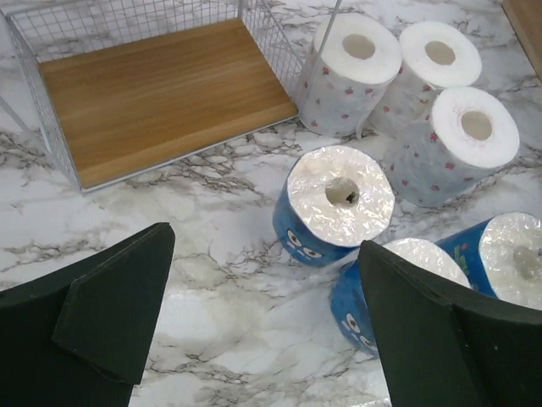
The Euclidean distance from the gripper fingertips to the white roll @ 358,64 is 12 inches.
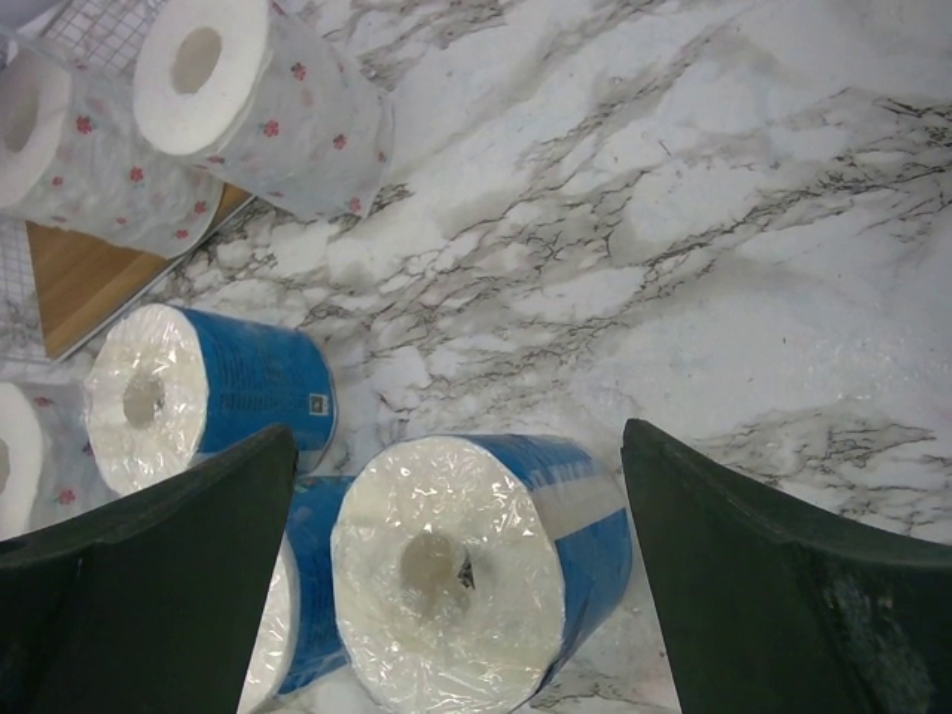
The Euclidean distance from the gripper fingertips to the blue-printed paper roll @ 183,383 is 9 inches.
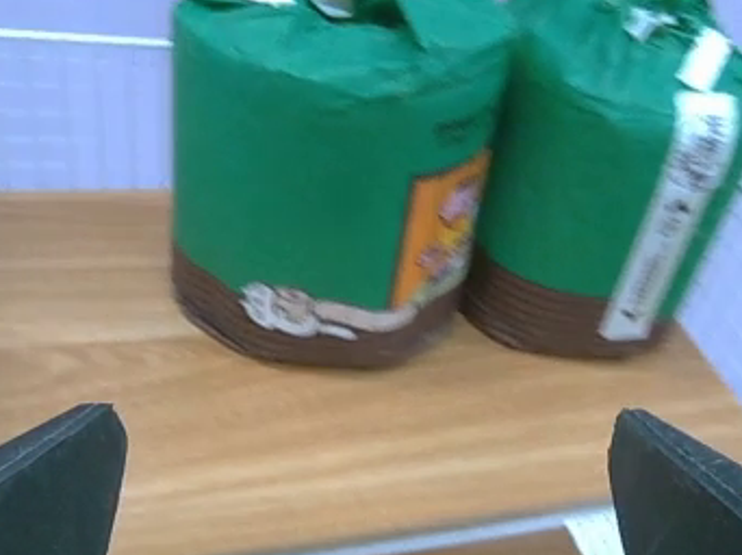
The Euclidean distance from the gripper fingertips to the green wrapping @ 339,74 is 5 inches.
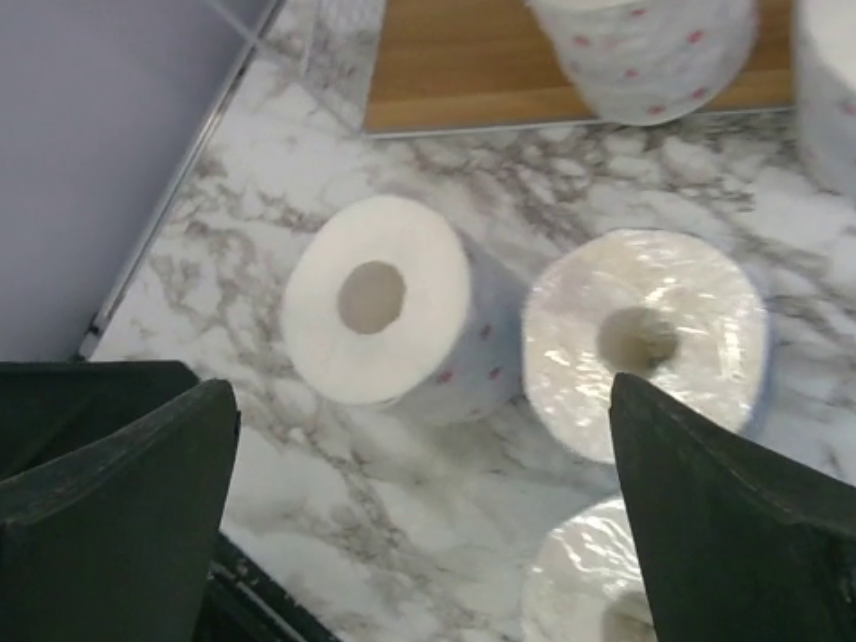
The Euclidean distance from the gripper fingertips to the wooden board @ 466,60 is 16 inches.
